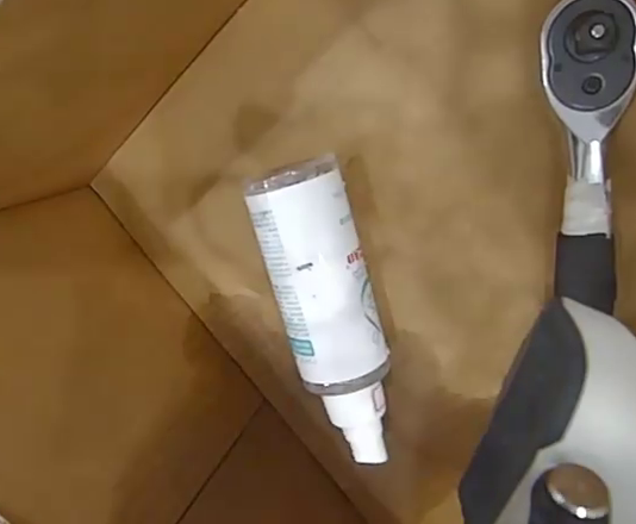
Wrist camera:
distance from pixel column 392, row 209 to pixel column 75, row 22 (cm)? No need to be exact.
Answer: about 14 cm
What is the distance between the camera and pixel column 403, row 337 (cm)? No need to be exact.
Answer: about 26 cm
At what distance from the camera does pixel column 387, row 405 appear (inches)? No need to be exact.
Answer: about 11 in
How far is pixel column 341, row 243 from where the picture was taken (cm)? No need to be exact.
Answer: about 23 cm
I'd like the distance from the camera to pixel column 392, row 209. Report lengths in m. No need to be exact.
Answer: about 0.25 m
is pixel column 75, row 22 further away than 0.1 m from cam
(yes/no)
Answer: yes
